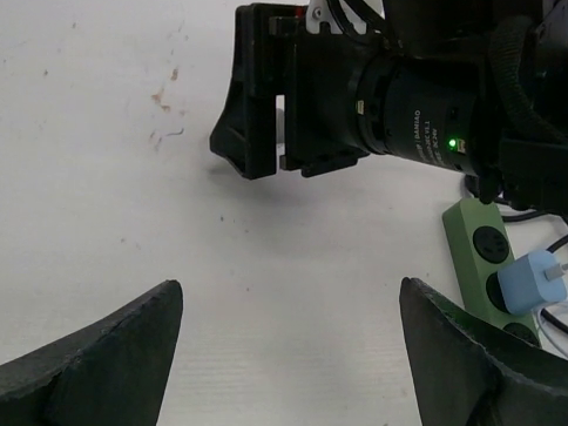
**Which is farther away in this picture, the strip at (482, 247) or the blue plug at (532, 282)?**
the strip

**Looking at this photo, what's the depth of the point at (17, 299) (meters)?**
0.319 m

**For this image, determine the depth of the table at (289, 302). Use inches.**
14.2 in

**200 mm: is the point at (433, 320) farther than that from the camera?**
no

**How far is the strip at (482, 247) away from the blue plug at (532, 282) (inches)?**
2.3 in

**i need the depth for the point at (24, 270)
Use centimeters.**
32.8 cm

